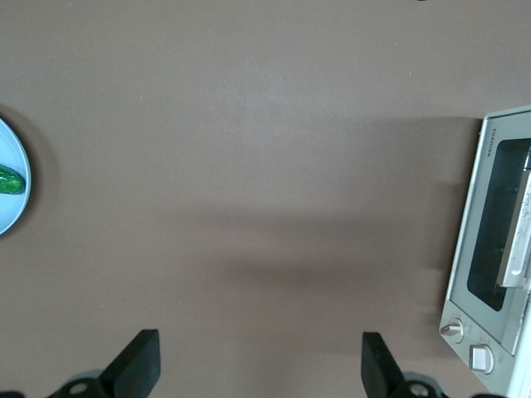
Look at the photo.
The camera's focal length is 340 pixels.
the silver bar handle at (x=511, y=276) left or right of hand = right
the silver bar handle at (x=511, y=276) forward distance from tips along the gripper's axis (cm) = 23.5
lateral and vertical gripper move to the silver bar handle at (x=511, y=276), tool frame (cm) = 26.5 right; 4.9 down
